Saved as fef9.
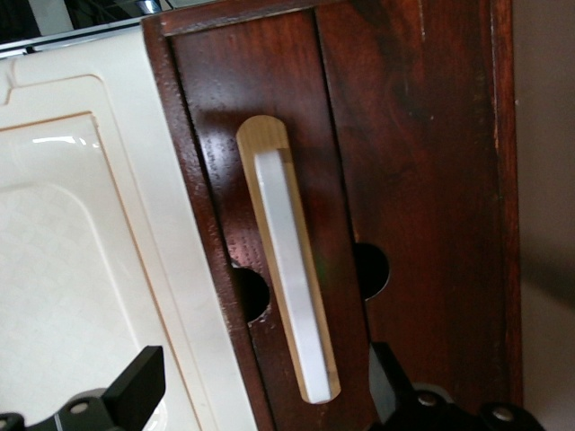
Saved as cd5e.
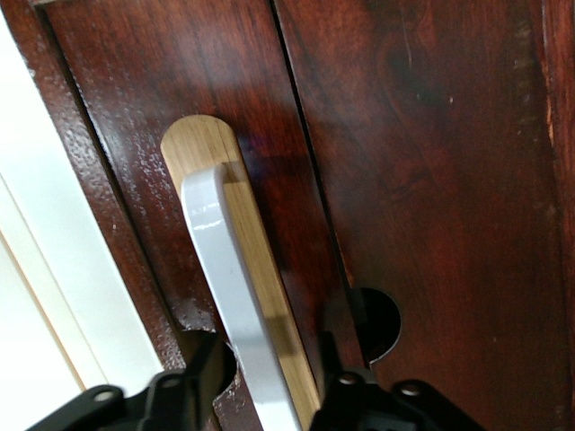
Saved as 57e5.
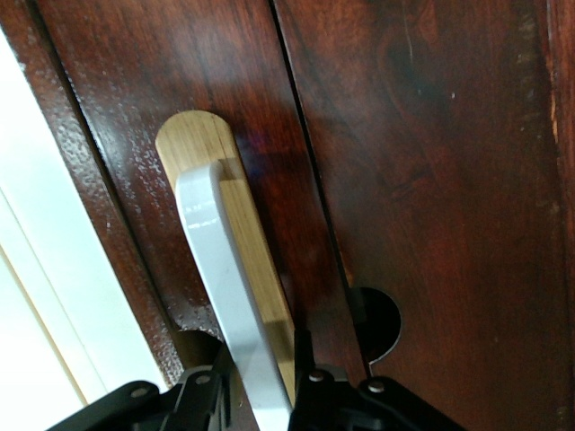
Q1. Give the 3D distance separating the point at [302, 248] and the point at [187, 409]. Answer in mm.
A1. Roughly 76 mm

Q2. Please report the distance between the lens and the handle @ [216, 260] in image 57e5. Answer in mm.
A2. Roughly 116 mm

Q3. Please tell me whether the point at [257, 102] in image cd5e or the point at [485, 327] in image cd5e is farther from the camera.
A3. The point at [485, 327] in image cd5e

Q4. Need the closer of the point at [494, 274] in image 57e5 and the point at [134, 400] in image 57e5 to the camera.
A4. The point at [134, 400] in image 57e5

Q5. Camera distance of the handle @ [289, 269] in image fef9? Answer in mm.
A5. Roughly 194 mm

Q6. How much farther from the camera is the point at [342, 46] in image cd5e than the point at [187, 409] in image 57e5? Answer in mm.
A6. 39 mm

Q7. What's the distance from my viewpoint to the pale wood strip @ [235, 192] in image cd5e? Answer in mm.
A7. Roughly 136 mm

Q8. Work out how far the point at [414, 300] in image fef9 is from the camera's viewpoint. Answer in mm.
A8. Roughly 241 mm

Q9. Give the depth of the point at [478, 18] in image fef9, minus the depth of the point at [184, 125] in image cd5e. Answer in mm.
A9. 63 mm

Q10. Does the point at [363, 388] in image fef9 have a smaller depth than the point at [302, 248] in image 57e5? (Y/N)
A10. N

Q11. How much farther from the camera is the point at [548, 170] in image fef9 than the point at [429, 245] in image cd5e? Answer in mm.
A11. 43 mm

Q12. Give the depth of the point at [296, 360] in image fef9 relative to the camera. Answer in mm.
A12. Roughly 224 mm

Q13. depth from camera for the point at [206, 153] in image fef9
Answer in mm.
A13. Roughly 205 mm

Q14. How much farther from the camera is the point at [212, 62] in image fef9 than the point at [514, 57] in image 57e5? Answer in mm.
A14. 58 mm

